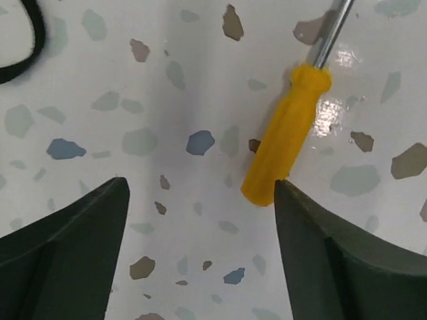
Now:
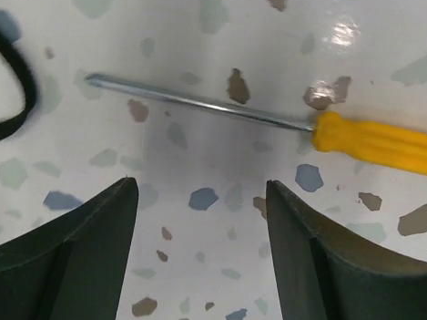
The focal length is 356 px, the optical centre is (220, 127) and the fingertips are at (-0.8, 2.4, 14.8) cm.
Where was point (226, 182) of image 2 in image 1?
[222, 124]
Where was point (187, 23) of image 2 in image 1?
out of view
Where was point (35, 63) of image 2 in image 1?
[46, 5]
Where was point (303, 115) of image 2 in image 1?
[294, 50]
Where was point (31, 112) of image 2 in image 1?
[39, 55]
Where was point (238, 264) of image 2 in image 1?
[235, 216]
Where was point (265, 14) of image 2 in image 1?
out of view
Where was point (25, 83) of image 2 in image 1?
[35, 26]
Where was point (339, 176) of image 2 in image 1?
[331, 114]
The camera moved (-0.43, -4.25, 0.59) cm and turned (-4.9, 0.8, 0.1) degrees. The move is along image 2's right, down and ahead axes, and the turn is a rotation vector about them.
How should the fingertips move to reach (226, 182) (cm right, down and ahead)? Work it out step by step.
Match in image 1: (222, 124)
Lens distortion: small
With the camera's turn undone = (222, 124) rotated by (4.9, -0.8, -0.1) degrees = (217, 93)
Parallax in y = 93 - 182 = -89 px
Pixels from centre = 93 - 127 = -34 px
Depth = (focal length * move down - pixels from centre * move ahead) / parallax = (356 * (-4.25) - (-34) * 0.59) / (-89) = (-1513 - (-20.06)) / (-89) = -1492.94 / (-89) = 16.8 cm
Right of the camera = (x - centre x) * depth / focal length = (226 - 220) * 16.8 / 356 = 0.3 cm
Down from the camera = (y - centre y) * depth / focal length = (182 - 127) * 16.8 / 356 = 2.6 cm
Offset = (right, down, depth) - fingertips = (0.3, 2.6, 16.8) - (-0.8, 2.4, 14.8) = (1.1, 0.2, 2.0) cm
Is that point where the fingertips would close? maybe
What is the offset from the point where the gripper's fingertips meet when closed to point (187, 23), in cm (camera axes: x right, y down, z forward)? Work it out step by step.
Match in image 1: out of view, so can't triangulate
Depth by eye: about 13.6 cm
Right of the camera = (x - centre x) * depth / focal length = (187 - 220) * 13.6 / 356 = -1.3 cm
Down from the camera = (y - centre y) * depth / focal length = (23 - 127) * 13.6 / 356 = -4.0 cm
Offset = (right, down, depth) - fingertips = (-1.3, -4.0, 13.6) - (-0.8, 2.4, 14.8) = (-0.5, -6.4, -1.2) cm
Is that point where the fingertips would close? no
